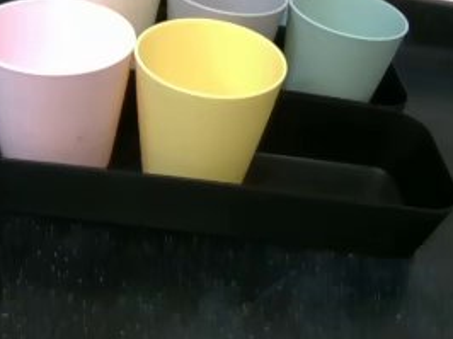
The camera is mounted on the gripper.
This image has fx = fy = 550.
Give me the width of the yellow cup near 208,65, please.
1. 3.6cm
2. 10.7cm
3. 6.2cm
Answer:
3. 6.2cm
